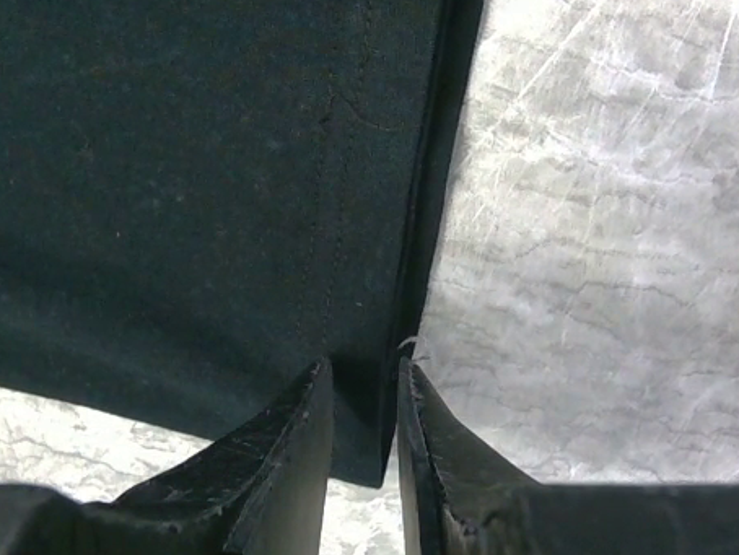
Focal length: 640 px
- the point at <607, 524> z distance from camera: 32 millimetres.
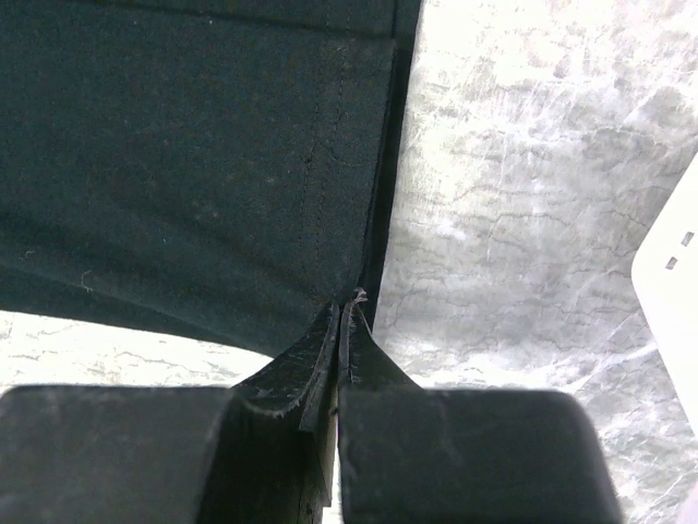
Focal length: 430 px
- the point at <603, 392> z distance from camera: 185 millimetres.
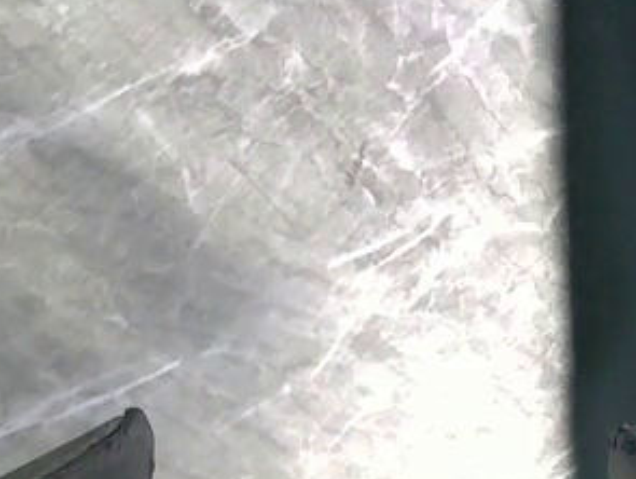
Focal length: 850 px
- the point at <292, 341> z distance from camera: 240 millimetres.
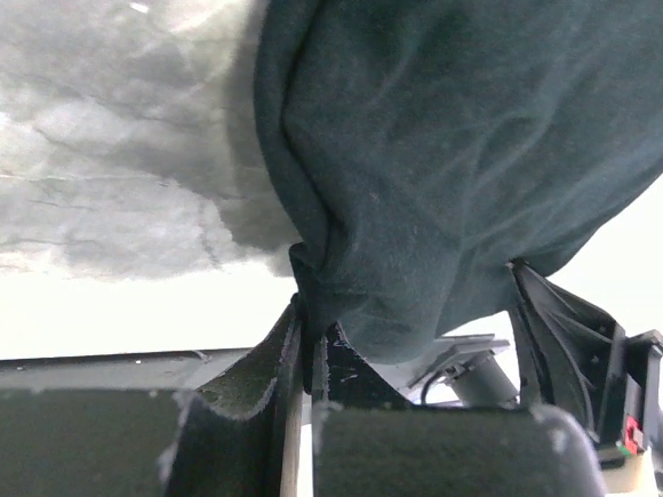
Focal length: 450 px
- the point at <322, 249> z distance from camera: 149 millimetres.
